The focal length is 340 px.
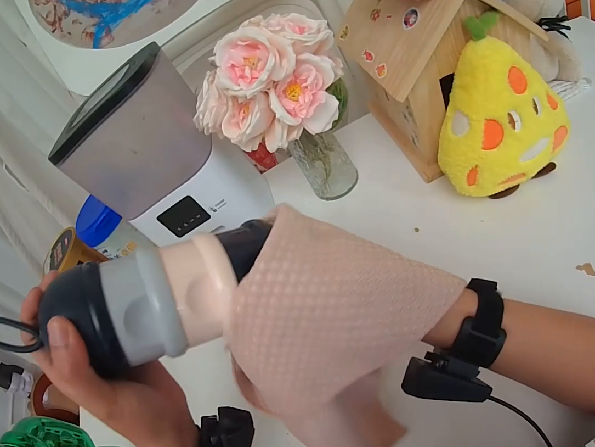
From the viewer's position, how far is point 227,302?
19.9 cm

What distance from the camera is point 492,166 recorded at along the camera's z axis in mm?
329

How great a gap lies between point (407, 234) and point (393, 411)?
217 mm

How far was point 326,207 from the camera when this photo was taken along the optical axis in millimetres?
504

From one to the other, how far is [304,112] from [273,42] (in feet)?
0.275

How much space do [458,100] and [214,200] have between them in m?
0.326

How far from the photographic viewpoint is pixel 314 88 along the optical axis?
343 millimetres

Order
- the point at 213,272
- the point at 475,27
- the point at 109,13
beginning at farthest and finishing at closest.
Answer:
the point at 109,13 → the point at 475,27 → the point at 213,272

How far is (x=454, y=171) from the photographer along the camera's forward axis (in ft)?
1.176

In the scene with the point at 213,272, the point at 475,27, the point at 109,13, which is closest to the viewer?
the point at 213,272

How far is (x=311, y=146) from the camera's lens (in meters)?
0.447

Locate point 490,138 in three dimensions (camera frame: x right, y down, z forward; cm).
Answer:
(20.8, -9.4, 31.6)

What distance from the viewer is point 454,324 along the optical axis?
0.200 meters

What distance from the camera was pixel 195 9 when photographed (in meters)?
0.434

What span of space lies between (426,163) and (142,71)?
1.250ft

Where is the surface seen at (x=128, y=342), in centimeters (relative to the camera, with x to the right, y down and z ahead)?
(-9.8, 6.7, 16.8)

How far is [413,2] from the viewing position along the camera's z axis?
311mm

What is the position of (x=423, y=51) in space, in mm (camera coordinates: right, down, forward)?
(128, -180, 302)

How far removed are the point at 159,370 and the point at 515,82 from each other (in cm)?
42.7

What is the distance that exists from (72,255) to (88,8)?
0.437m

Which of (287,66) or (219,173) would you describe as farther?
(219,173)

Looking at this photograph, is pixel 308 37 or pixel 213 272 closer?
pixel 213 272

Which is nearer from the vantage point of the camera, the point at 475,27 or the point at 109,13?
the point at 475,27
